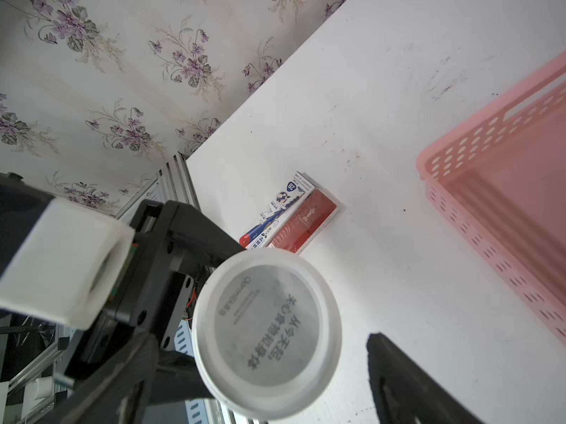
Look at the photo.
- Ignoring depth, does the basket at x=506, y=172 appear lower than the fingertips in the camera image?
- no
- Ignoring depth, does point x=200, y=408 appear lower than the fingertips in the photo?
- yes
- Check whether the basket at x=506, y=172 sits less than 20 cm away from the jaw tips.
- no
